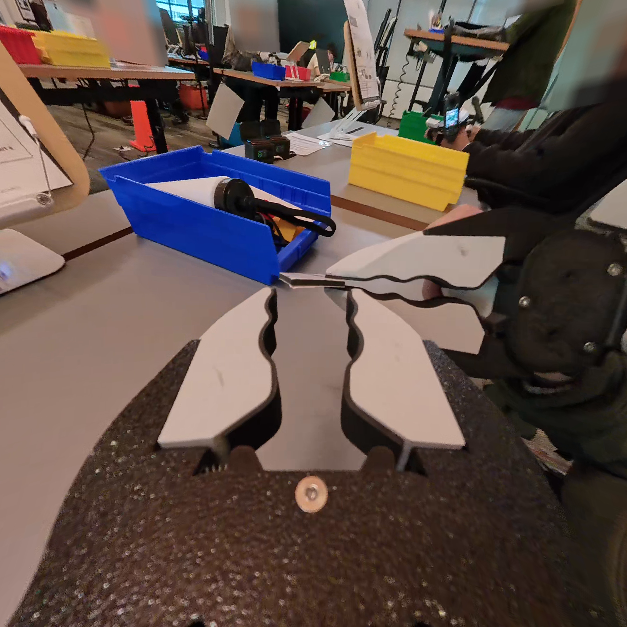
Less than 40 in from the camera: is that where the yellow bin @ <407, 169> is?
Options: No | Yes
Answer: Yes
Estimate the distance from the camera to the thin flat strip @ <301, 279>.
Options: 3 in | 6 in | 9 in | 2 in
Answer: 6 in
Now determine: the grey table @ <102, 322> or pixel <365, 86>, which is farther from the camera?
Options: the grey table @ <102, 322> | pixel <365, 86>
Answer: pixel <365, 86>
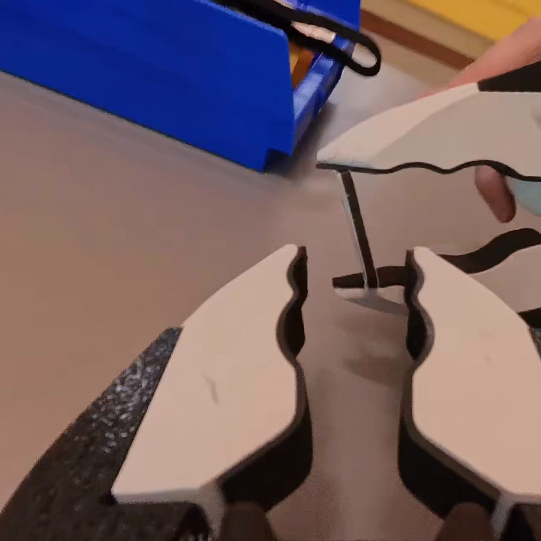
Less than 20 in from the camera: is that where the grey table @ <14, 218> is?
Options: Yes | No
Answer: Yes
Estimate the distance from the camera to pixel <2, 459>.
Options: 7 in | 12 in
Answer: 7 in
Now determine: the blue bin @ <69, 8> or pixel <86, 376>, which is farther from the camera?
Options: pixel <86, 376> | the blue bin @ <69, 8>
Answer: the blue bin @ <69, 8>
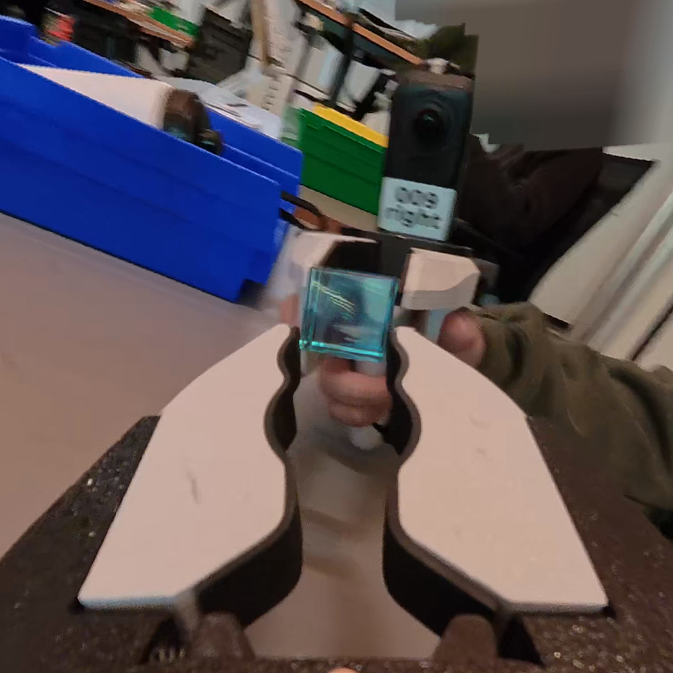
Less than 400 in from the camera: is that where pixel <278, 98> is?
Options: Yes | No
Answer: Yes
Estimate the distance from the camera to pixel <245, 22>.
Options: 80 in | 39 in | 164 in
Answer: 164 in
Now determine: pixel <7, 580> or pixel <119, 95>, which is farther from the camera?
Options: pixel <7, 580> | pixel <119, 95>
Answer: pixel <119, 95>
